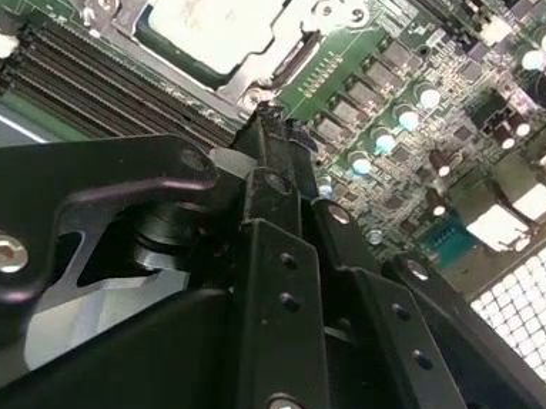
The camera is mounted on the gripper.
**Question:** Can you see whether the spot at (62,234) or the spot at (446,50) is farther from the camera?
**Answer:** The spot at (446,50), by depth.

**Question:** The spot at (251,2) and the spot at (37,257): which one is nearer to the camera?
**Answer:** Pretty sure it's the spot at (37,257).

**Question:** Please report the distance between the lens and the spot at (156,237).
**Answer:** Looks like 4.2 inches.

**Question:** Please report the distance between the lens and the spot at (238,89).
**Answer:** Around 9.0 inches.

**Question:** Work out how far the spot at (156,237) is from the spot at (37,257).
**Answer:** Around 1.5 inches.

